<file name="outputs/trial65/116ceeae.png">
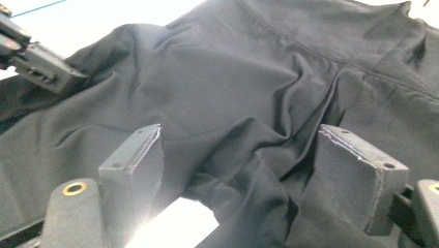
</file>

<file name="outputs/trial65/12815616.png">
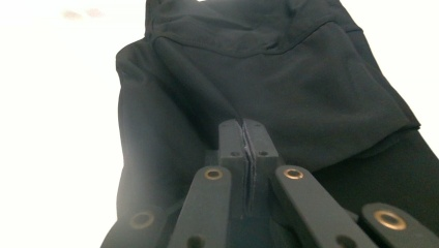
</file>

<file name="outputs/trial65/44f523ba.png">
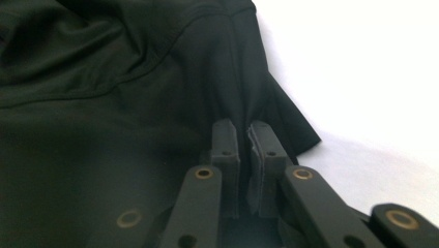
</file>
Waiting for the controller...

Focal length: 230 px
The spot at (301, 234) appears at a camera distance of 6.1 cm.
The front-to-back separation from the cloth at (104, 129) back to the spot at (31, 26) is 2.8 cm.
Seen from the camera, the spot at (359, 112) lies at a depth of 14.4 cm.
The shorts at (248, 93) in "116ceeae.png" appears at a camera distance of 18.8 cm.
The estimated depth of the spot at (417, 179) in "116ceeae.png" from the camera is 14.4 cm.
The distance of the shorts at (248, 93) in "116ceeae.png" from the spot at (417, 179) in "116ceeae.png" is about 12.7 cm.
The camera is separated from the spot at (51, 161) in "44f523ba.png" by 15.9 cm.
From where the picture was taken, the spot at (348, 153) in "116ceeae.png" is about 7.8 cm away.
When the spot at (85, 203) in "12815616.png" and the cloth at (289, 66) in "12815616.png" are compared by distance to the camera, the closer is the spot at (85, 203) in "12815616.png".
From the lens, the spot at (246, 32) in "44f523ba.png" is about 14.7 cm away.
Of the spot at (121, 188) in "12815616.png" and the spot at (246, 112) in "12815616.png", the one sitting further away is the spot at (246, 112) in "12815616.png".
